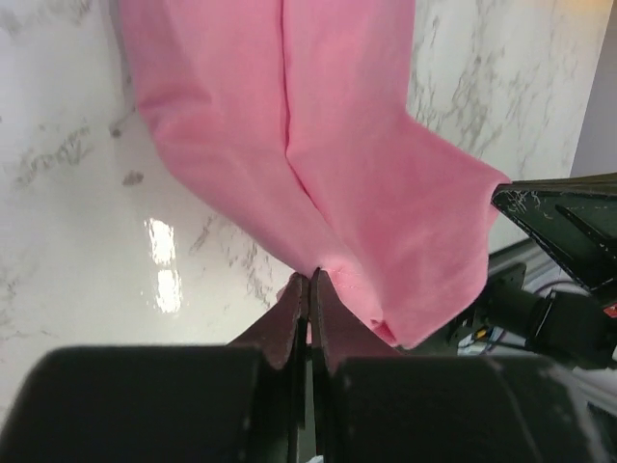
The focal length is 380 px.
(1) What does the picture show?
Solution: A dark gripper holds the end of a pink cloth over a white marble-patterned surface, with another dark gripper-like device touching the cloth at the right.
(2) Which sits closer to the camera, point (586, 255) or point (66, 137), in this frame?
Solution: point (66, 137)
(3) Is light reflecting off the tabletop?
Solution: Yes, at the left.
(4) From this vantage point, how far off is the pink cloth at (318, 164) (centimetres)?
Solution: 25.8 cm
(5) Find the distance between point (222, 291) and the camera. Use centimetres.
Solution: 25.2 cm
